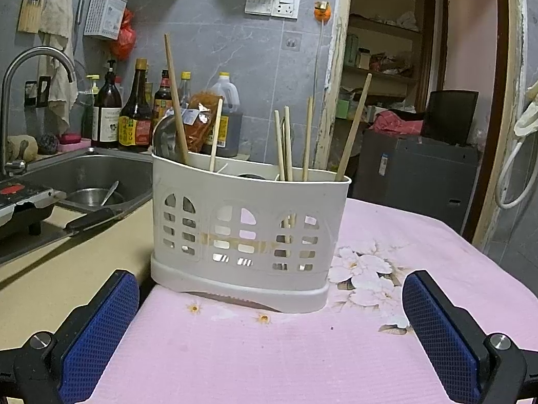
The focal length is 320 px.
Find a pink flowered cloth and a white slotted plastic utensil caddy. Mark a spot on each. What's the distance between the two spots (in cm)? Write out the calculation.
Pink flowered cloth: at (215, 401), depth ≈ 16.6 cm
White slotted plastic utensil caddy: at (244, 238), depth ≈ 26.9 cm
Difference across the image ≈ 9.3 cm
Depth difference = 26.9 - 16.6 = 10.3 cm
Straight-line distance = √(difference across the image² + depth difference²) = √(9.3² + 10.3²) = 13.9 cm
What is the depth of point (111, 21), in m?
0.790
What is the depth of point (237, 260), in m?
0.274
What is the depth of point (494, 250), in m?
1.001
